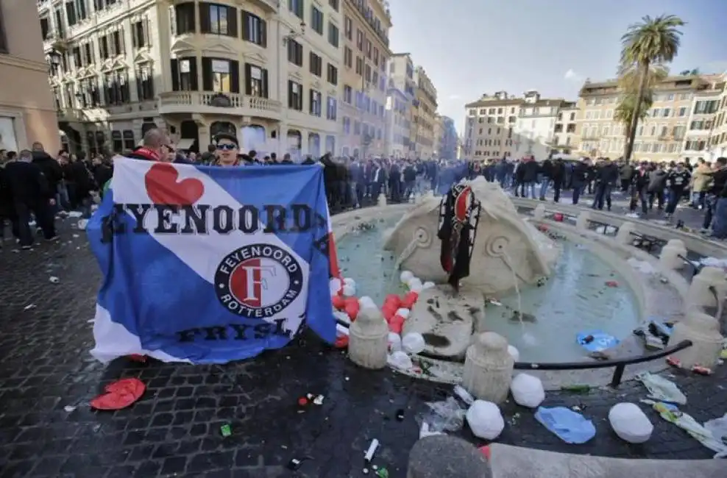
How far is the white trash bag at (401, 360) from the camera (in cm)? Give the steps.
Edges: (386, 361), (411, 361)
Actual span ≈ 27.6 cm
Span in pixels = 411 - 386 = 25 px
Focal length ≈ 360 px
Depth = focal length × actual span / span in pixels = 360 × 27.6 / 25 = 397.4 cm
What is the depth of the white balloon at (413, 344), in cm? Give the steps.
Edges: (401, 343), (425, 343)
Actual span ≈ 28.9 cm
Span in pixels = 425 - 401 = 24 px
Depth = focal length × actual span / span in pixels = 360 × 28.9 / 24 = 433.5 cm
